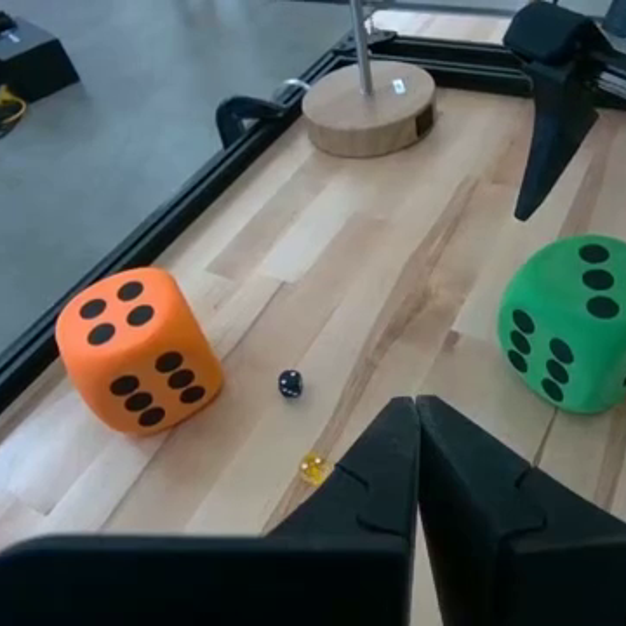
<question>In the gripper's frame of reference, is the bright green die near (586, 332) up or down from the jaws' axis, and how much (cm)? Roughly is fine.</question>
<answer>You'd move 5 centimetres down.</answer>
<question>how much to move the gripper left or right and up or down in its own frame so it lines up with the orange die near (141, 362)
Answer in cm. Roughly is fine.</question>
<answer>It's 14 centimetres to the left and 8 centimetres down in the gripper's frame.</answer>
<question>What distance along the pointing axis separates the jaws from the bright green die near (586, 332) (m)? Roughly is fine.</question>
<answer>Still 0.18 metres.</answer>
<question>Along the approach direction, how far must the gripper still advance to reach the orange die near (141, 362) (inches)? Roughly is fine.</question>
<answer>I'd say 8 inches.</answer>
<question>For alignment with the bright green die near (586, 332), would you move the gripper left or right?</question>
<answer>Right.</answer>
